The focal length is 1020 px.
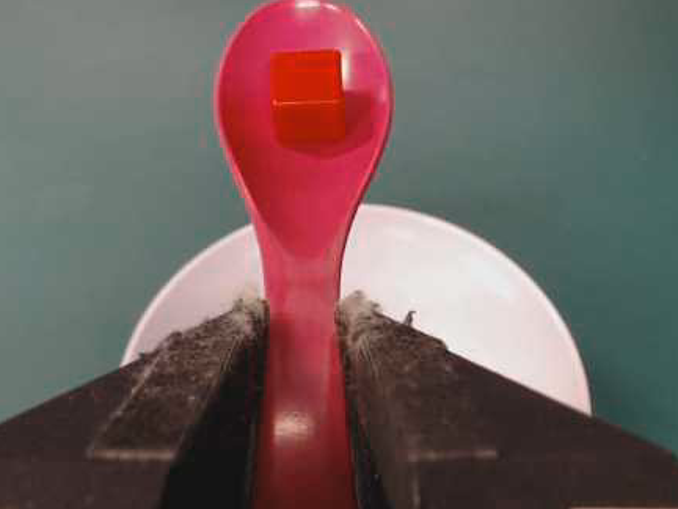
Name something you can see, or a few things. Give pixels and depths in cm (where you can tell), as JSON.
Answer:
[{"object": "block", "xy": [308, 93]}, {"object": "bowl", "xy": [477, 289], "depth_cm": 37.9}, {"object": "spoon", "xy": [302, 289]}]

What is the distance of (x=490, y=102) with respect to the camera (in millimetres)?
497

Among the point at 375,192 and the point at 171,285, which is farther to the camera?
the point at 375,192

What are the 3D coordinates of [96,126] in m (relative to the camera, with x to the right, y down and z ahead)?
(-0.117, -0.062, 0.492)

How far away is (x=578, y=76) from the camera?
507 millimetres

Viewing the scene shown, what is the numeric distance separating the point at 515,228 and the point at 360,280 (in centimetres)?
9.2

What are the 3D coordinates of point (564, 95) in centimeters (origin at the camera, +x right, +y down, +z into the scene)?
(10.9, -7.7, 49.9)

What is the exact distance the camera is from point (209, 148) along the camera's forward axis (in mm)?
483

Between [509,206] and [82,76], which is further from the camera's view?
[82,76]

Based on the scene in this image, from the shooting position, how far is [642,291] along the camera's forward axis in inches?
17.16

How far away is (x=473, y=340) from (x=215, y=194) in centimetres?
14.8

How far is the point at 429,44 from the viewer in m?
0.520

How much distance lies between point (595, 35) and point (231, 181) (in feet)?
0.660

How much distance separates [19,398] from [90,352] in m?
0.034

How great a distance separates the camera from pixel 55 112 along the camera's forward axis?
1.633ft

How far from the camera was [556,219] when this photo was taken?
18.03 inches

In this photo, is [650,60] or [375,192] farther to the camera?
[650,60]

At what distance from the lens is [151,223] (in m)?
0.459
